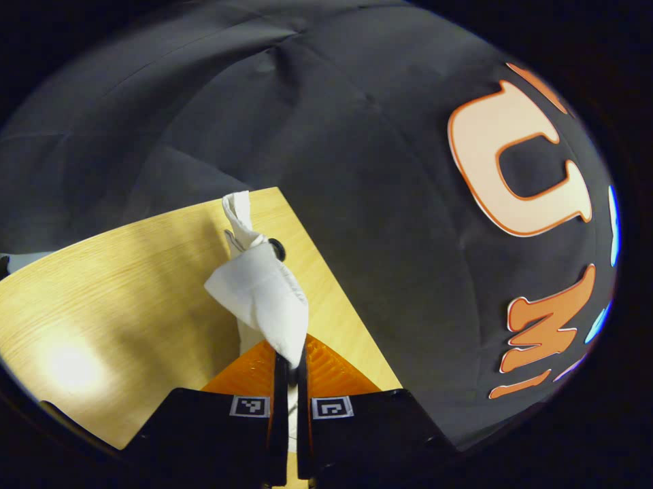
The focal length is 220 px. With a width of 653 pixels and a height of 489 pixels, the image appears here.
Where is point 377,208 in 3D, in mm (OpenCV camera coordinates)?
(102, -80, 412)

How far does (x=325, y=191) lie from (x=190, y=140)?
0.382 meters

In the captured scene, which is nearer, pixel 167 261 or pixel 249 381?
pixel 249 381

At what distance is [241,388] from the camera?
68mm

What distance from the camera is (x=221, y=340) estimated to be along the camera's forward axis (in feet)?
0.775

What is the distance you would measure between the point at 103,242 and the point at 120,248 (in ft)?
0.087

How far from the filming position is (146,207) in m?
0.510

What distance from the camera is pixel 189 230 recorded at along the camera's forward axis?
0.278m

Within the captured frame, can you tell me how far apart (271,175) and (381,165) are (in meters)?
0.258

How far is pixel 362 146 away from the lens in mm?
371

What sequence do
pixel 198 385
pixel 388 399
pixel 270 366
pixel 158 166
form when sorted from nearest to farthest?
pixel 388 399 → pixel 270 366 → pixel 198 385 → pixel 158 166

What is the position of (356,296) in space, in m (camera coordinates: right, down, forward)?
(0.079, 0.147, 0.530)

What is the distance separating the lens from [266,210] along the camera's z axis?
466 mm

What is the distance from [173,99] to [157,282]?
1.530 feet

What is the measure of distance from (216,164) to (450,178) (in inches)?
22.03

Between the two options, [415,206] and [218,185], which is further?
[218,185]

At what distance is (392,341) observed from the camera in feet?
1.715

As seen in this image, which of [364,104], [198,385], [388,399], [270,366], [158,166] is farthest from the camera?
[158,166]

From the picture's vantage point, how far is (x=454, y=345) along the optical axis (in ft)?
1.496

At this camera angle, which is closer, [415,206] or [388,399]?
[388,399]

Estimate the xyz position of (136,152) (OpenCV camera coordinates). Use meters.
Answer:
(-0.482, -0.286, 0.355)

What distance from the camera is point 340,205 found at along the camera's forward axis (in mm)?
448

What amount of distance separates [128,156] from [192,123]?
212mm
